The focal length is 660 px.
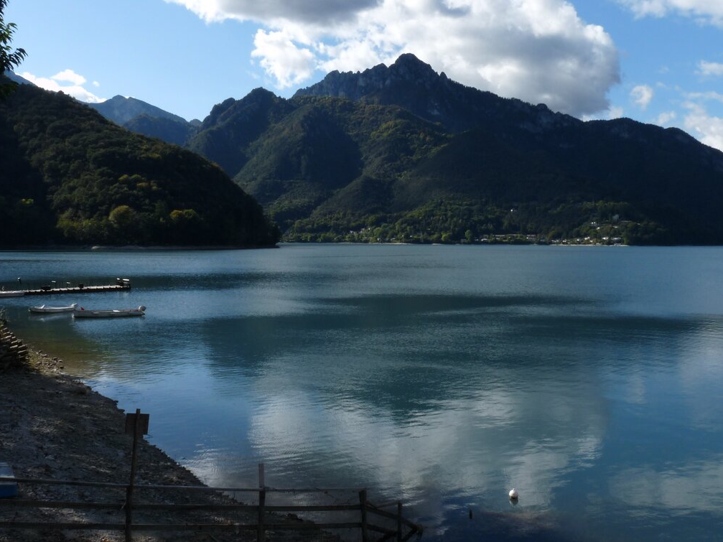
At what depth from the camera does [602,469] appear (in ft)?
62.6

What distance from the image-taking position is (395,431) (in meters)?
22.2

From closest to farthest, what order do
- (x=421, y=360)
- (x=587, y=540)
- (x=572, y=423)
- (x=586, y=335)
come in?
1. (x=587, y=540)
2. (x=572, y=423)
3. (x=421, y=360)
4. (x=586, y=335)

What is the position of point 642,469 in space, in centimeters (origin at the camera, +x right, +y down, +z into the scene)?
(809, 571, 1916)

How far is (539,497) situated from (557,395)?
1179 centimetres

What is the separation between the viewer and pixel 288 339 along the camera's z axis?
42.5 meters

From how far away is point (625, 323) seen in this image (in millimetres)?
50932

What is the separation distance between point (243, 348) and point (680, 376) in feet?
76.6

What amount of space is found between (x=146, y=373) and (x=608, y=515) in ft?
71.4

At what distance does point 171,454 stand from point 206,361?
15513 millimetres

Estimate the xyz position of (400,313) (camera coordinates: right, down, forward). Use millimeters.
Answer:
(3252, 3561, 55733)

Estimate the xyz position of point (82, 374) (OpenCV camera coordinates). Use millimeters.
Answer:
(-12478, 4622, 29602)

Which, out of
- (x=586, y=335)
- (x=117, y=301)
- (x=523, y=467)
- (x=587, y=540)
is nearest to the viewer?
(x=587, y=540)

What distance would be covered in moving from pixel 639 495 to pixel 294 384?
15.9 metres

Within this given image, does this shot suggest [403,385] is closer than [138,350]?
Yes

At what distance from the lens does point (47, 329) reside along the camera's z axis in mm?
44128

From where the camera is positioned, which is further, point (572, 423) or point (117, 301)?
point (117, 301)

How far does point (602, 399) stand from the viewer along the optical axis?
89.5ft

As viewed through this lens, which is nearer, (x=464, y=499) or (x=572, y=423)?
(x=464, y=499)

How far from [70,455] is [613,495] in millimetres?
13722

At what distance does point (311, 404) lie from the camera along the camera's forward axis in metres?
25.6

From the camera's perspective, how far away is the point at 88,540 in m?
10.8

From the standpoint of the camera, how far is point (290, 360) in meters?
35.4
